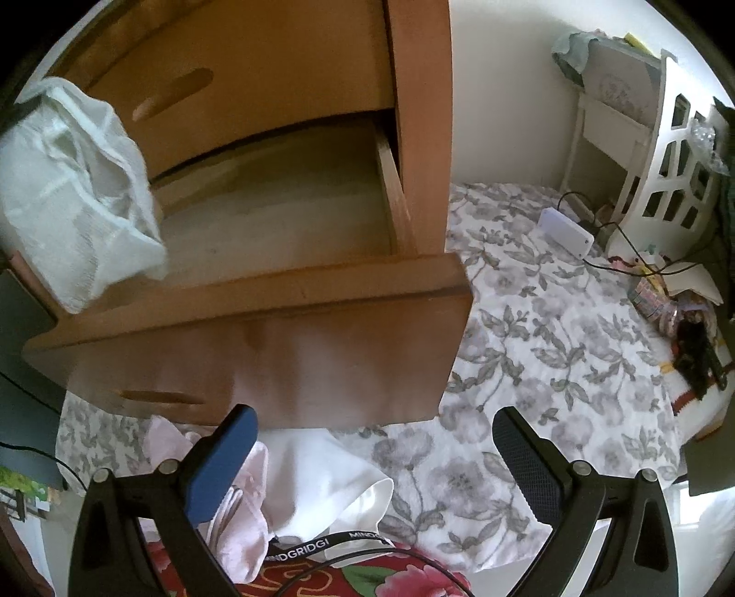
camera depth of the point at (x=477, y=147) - 20 in.
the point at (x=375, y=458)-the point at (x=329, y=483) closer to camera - The point at (x=329, y=483).
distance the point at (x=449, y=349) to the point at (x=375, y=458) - 9 in.
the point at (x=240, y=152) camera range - 11 in.
